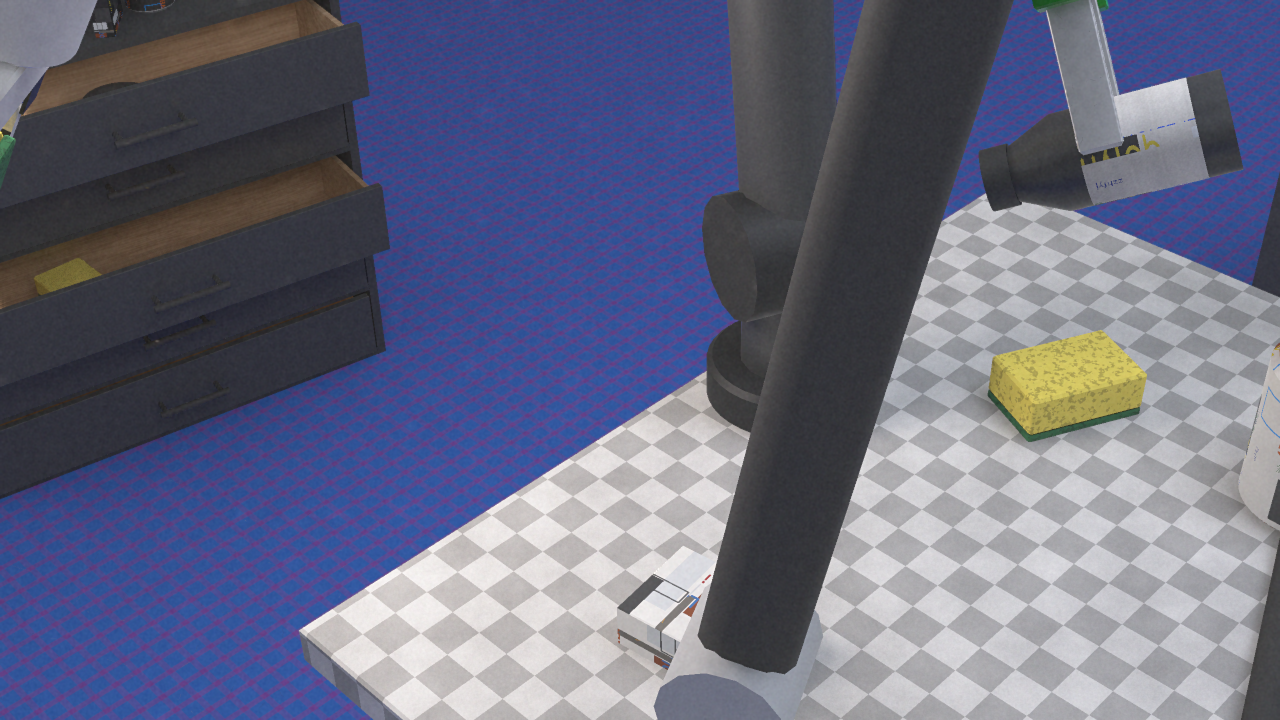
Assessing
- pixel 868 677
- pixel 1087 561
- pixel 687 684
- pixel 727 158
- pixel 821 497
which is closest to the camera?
pixel 821 497

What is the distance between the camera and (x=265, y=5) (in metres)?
2.263

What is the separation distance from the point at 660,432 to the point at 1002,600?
27.2 centimetres

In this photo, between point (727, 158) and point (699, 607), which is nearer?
point (699, 607)

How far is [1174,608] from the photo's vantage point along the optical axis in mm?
1022

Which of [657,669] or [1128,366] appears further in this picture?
[1128,366]

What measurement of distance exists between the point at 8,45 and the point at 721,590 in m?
0.414

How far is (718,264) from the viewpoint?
3.717 feet

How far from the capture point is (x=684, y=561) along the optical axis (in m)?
1.018

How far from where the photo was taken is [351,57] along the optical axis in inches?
88.51

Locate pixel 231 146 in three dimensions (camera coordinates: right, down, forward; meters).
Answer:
(-0.576, -0.301, 2.327)

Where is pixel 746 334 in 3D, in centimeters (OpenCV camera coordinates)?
(7.5, -1.8, 115.6)

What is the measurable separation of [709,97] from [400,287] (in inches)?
34.58

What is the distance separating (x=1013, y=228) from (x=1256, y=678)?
0.523 m

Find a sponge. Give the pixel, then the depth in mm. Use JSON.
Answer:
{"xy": [1066, 385], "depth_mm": 1145}

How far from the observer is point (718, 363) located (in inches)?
46.26

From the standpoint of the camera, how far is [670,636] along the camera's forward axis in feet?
3.175

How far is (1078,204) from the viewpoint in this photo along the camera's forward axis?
0.762m
